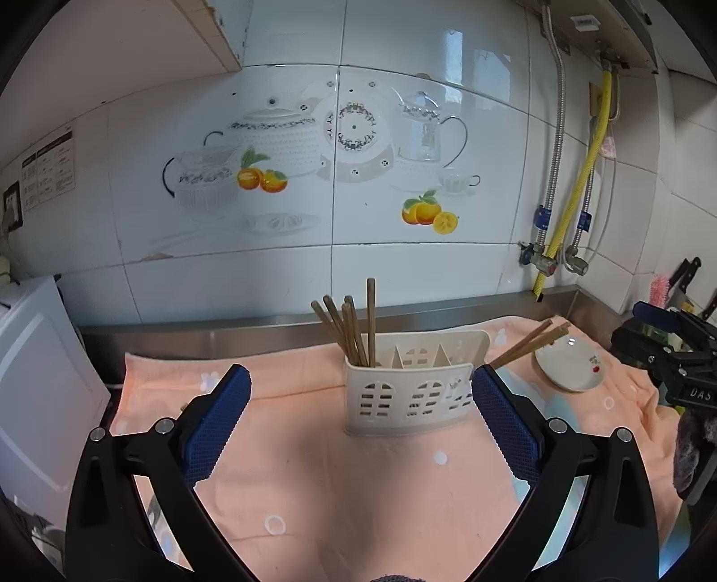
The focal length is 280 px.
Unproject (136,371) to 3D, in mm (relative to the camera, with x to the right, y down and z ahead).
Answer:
(-385, 141, 341)

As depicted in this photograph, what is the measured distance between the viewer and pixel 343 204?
35.9cm

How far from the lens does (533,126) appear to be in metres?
0.357

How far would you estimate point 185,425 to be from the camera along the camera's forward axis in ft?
0.216

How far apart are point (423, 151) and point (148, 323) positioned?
1.665 feet

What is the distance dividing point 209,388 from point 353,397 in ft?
0.840

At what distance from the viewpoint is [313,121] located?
0.295 meters

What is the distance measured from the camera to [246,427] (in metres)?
0.340

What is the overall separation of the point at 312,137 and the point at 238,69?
0.139m

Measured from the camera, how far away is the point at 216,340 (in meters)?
0.377

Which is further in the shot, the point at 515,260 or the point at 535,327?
the point at 535,327

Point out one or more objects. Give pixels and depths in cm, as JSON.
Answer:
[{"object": "peach towel", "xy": [313, 483], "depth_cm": 28.1}, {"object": "white utensil holder", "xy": [408, 398], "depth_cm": 31.7}, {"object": "small white dish", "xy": [569, 365], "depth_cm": 46.0}]

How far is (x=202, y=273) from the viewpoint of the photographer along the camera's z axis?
35.0 cm

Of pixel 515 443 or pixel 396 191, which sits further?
pixel 396 191

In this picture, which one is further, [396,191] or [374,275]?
[374,275]

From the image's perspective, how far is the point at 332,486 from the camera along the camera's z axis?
0.280m

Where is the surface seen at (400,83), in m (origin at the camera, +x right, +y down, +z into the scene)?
(0.053, -0.276, 0.291)

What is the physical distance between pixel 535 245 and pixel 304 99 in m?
0.463
